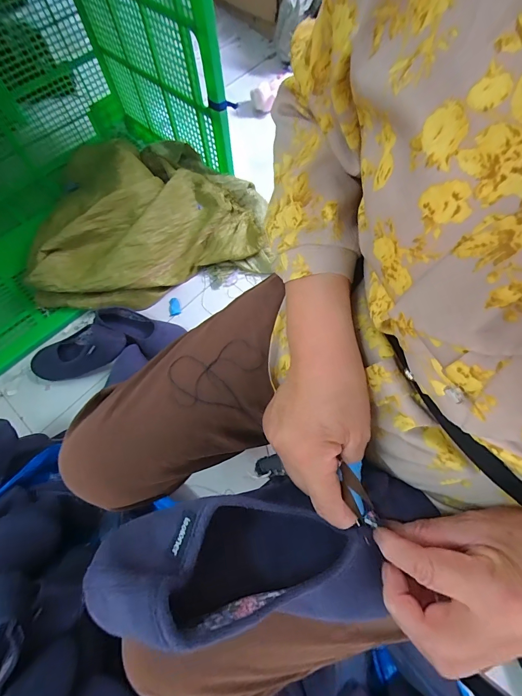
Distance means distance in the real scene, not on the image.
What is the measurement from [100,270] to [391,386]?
2.782 feet

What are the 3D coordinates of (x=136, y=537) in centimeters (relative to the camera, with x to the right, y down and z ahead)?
(-8.5, 12.9, 23.7)

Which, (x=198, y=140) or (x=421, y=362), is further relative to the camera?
(x=198, y=140)

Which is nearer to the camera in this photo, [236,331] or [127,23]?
[236,331]

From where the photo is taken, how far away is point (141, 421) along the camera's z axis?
0.31 metres

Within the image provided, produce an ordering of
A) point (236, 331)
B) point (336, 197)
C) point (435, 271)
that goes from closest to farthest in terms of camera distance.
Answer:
point (435, 271)
point (336, 197)
point (236, 331)

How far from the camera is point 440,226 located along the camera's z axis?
171 mm

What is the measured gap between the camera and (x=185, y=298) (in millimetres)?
946

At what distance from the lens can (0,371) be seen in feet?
2.88

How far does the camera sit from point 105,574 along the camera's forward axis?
0.715ft

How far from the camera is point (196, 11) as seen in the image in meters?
0.71

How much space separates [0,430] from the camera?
26.74 inches

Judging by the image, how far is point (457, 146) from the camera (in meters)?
0.15

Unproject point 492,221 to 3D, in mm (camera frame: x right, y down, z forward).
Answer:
(105, -57, 158)

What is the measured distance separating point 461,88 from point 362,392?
0.17m

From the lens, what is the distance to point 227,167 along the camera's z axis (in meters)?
1.07

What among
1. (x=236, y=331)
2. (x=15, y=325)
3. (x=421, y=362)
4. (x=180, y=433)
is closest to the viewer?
(x=421, y=362)

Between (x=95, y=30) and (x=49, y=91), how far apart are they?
21.6cm

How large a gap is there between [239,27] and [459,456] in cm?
195.8

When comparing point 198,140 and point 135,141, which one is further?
point 135,141

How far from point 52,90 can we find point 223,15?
2.802ft

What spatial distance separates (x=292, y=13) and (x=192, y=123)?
71.1cm

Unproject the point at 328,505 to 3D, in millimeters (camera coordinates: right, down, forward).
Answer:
(47, 109, 240)
